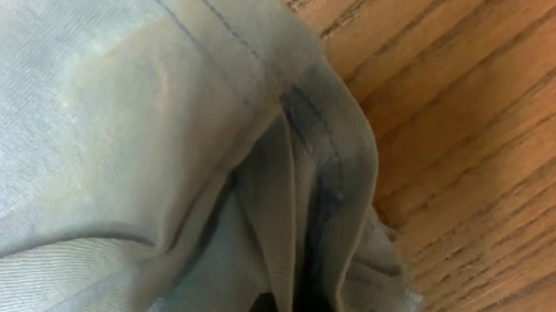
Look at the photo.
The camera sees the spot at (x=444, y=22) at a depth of 9.9 cm.
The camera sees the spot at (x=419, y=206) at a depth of 10.6 cm.
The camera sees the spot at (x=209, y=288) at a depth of 11.2 cm.
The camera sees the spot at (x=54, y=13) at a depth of 10.3 cm.
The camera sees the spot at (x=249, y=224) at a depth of 10.8 cm.
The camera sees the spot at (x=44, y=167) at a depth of 11.0 cm.
